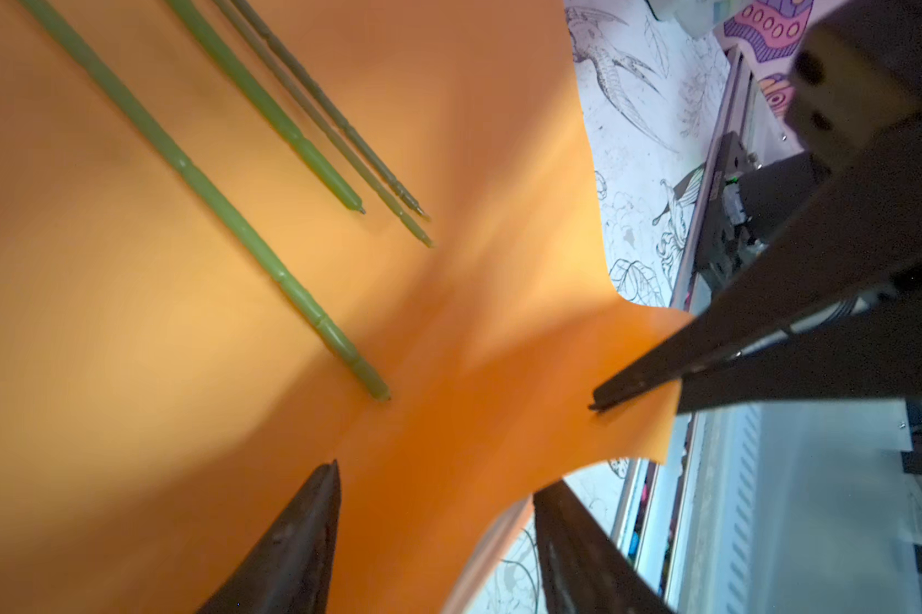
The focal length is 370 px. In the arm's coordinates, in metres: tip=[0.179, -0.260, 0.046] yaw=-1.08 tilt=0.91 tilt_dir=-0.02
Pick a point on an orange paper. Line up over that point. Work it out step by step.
Orange paper: at (142, 401)
Spot straight below the gripper: (371, 469)
Offset right in the picture ≈ -0.065 m
Offset up in the picture ≈ 0.021 m
Picture right, in the arm's axes = (cos(yaw), sin(yaw)) = (cos(-1.08), sin(-1.08)) = (0.471, -0.882)
Picture up, in the arm's axes = (-sin(yaw), cos(yaw)) = (0.882, 0.471)
Move = offset right × picture right + offset up × picture up = -0.065 × (0.471, -0.882) + 0.021 × (0.882, 0.471) = (-0.012, 0.067) m
Goal = tip + move = (0.179, -0.260) + (-0.012, 0.067) = (0.167, -0.193) m
Distance to move = √((-0.012)² + 0.067²) = 0.068 m
Lined up already (within 0.02 m)? 0.068 ≥ 0.02, so no
